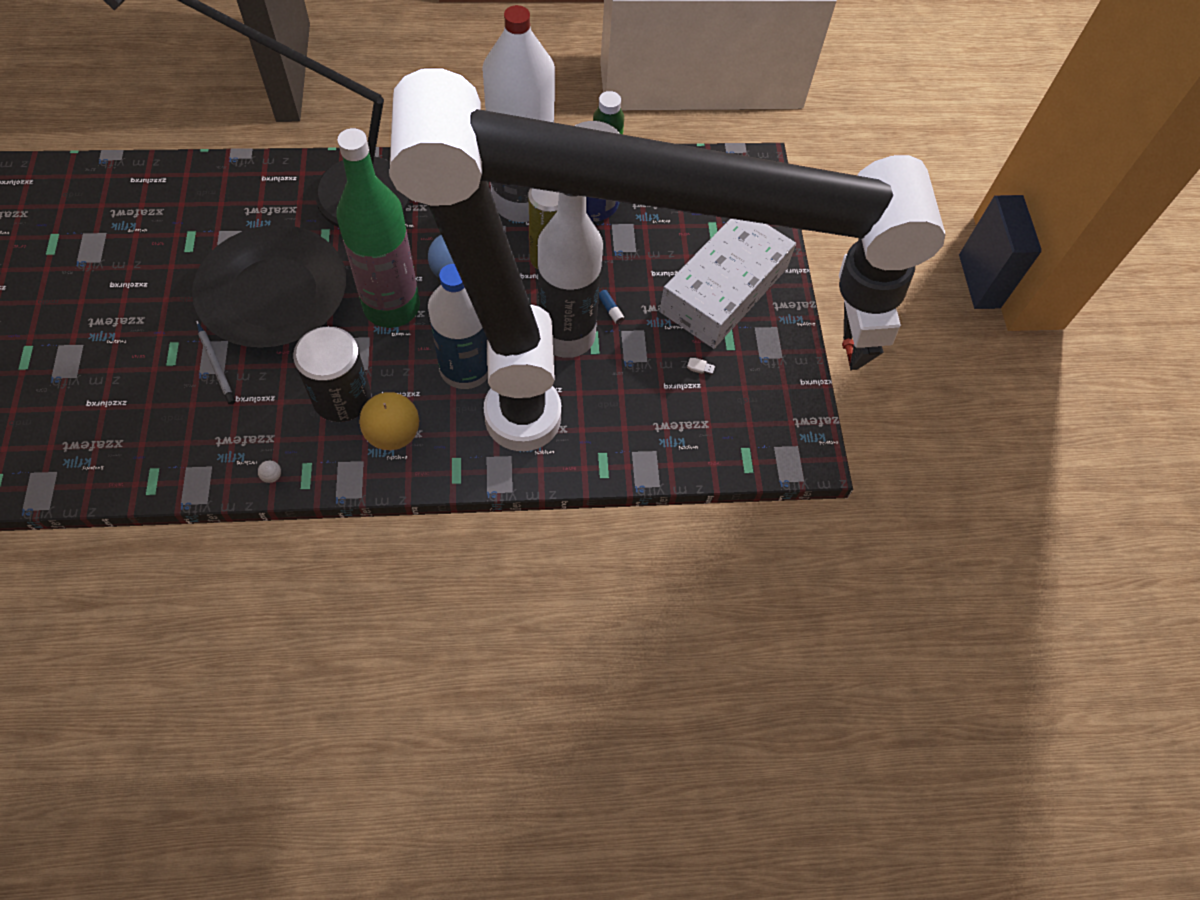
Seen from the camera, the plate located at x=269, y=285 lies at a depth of 1.31 meters.
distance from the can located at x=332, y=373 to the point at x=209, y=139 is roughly 1.73 meters
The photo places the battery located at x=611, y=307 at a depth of 1.31 meters.
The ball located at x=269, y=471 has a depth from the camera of 1.16 meters.
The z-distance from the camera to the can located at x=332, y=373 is 1.13 meters.
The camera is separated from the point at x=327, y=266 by 1.31 meters.
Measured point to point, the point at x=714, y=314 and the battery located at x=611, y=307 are 0.14 meters apart.
